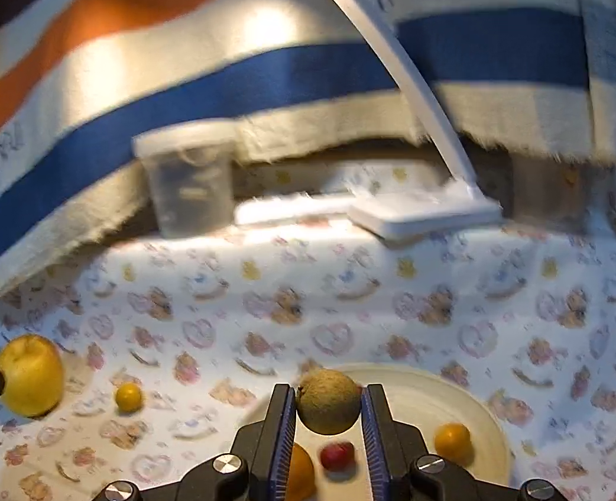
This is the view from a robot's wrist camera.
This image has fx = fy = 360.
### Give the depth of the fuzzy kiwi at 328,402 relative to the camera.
110 mm

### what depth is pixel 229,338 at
333 mm

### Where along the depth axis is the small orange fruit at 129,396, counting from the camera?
293 mm

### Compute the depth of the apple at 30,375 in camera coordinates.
266 mm

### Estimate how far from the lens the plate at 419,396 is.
278 mm

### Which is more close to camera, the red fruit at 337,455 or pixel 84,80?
the red fruit at 337,455

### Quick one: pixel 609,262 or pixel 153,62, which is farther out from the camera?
pixel 153,62

